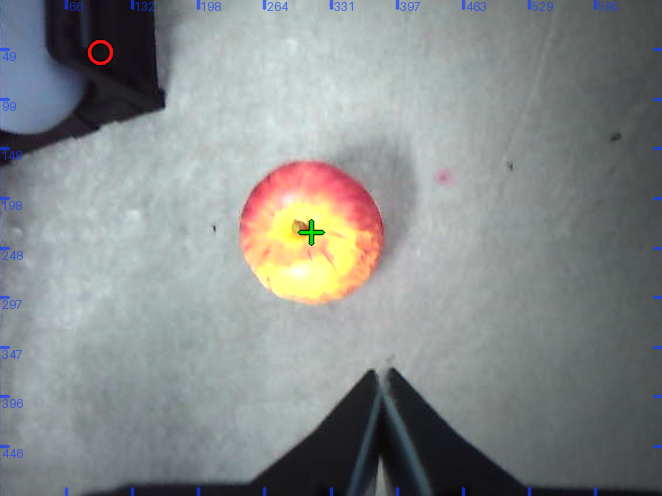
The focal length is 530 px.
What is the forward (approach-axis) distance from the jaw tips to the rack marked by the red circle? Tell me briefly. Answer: Approx. 0.262 m.
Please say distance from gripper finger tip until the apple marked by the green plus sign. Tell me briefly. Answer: 0.146 m.
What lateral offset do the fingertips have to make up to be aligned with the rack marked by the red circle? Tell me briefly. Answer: About 0.184 m to the left.
